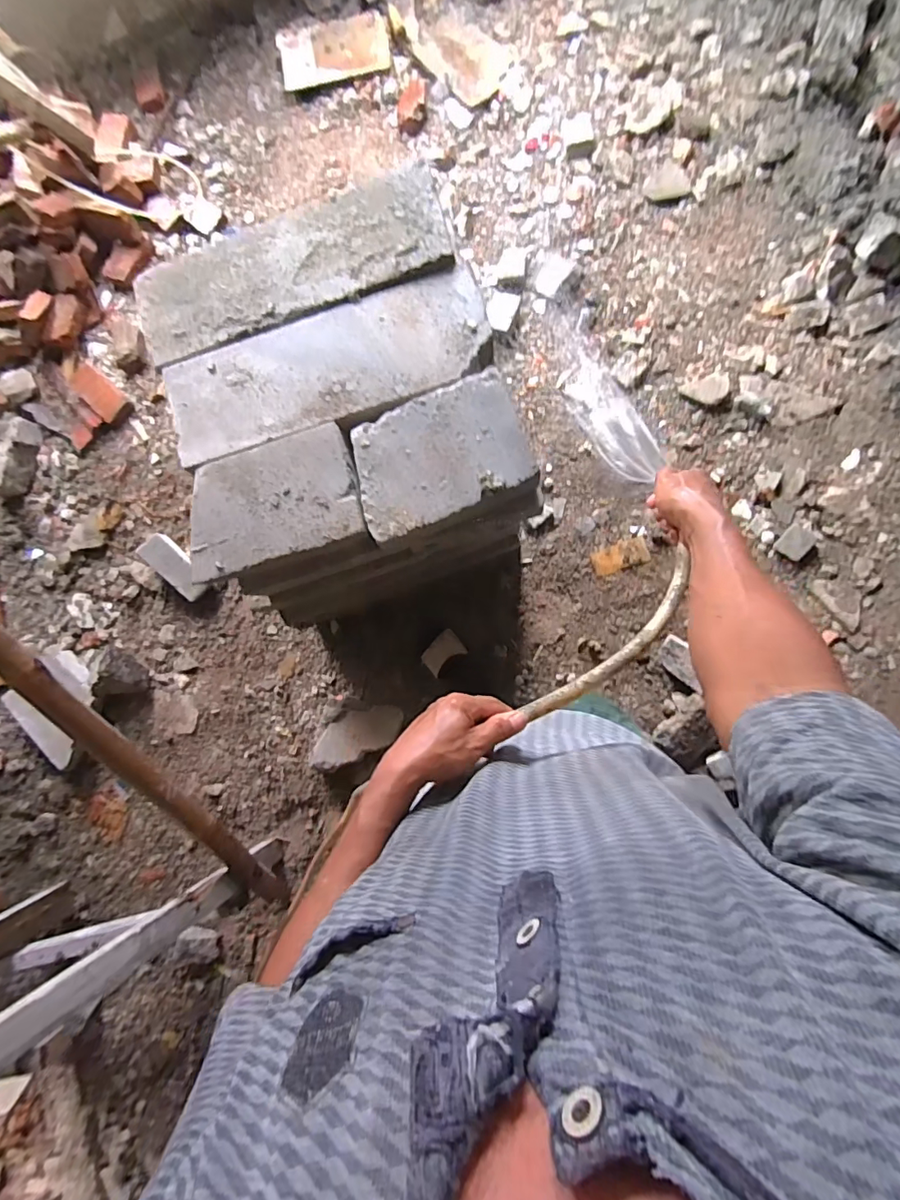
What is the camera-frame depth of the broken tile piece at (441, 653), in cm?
131.0
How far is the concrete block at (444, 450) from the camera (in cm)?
89.4
